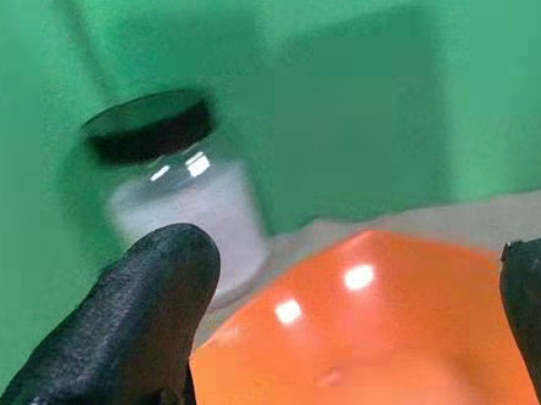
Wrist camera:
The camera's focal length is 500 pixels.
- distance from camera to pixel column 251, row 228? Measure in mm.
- 400 mm
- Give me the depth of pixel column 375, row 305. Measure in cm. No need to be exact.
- 31 cm
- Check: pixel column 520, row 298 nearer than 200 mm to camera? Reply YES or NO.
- YES
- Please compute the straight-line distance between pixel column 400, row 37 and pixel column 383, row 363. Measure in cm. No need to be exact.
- 24 cm
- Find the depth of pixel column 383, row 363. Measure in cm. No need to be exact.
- 30 cm
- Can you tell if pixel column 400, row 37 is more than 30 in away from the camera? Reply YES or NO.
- NO
